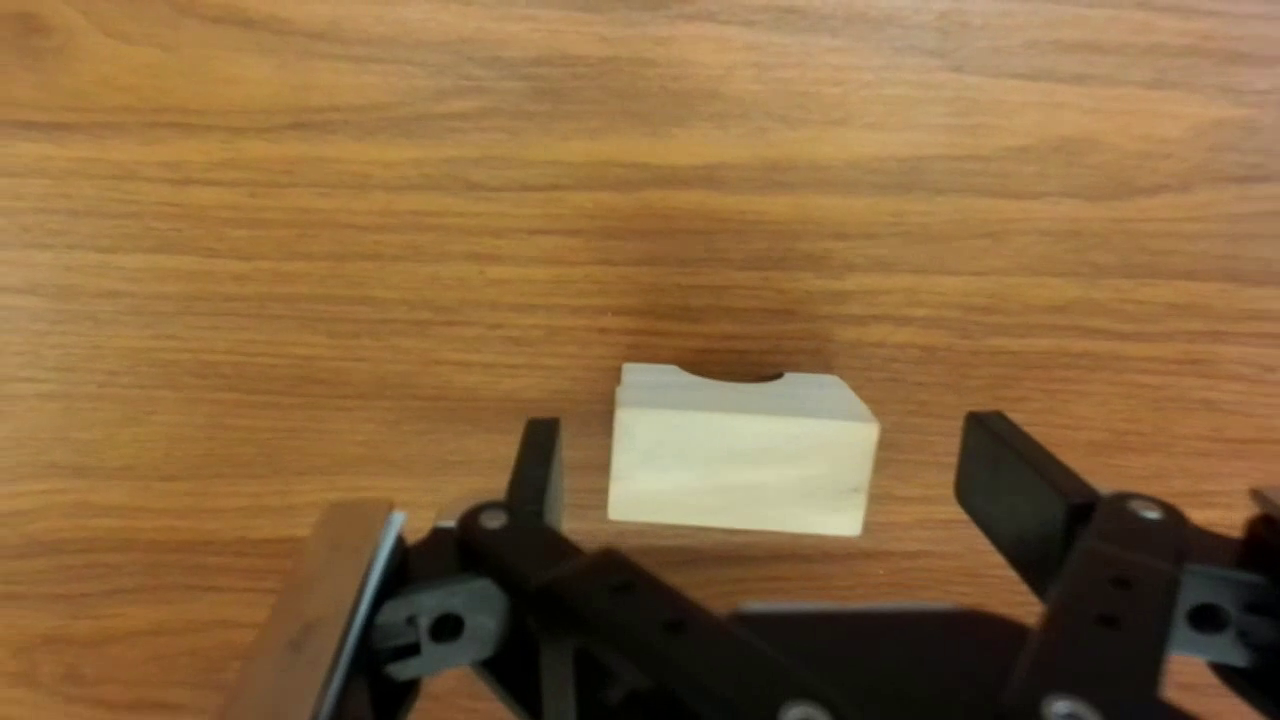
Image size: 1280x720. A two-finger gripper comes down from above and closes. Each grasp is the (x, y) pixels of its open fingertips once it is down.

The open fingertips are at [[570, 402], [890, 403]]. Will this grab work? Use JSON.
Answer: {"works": true}

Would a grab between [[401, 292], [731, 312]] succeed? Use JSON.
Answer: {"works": false, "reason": "misses"}

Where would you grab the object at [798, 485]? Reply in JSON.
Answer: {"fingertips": [[574, 471], [886, 379]]}

